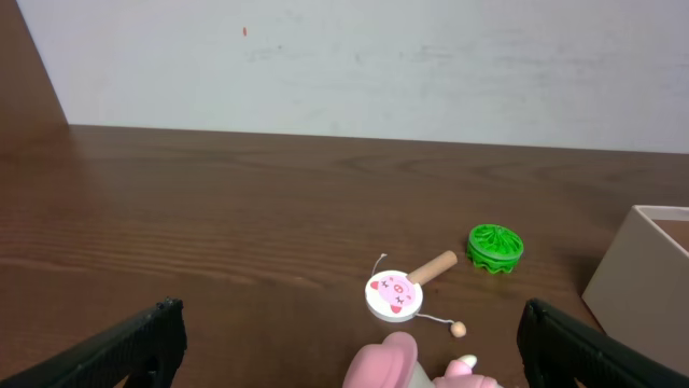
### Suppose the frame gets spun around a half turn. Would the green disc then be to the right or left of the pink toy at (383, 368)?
left

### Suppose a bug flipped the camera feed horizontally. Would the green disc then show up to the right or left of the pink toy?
left

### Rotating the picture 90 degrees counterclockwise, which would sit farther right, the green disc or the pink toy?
the pink toy

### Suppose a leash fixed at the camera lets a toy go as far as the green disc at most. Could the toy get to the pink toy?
yes

